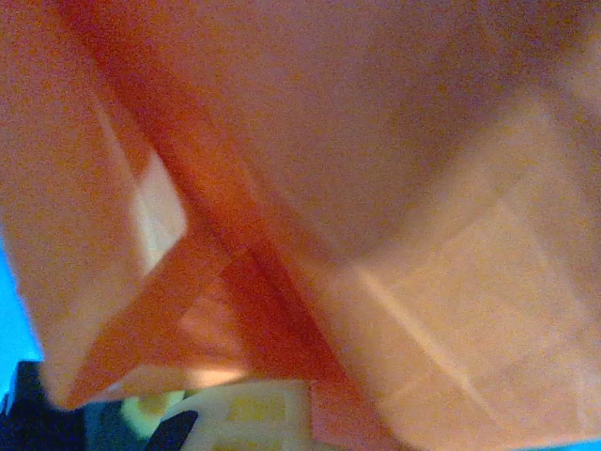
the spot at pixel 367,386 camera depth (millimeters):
72
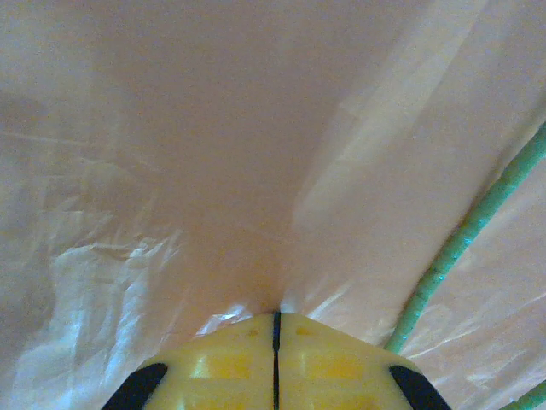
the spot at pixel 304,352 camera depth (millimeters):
69
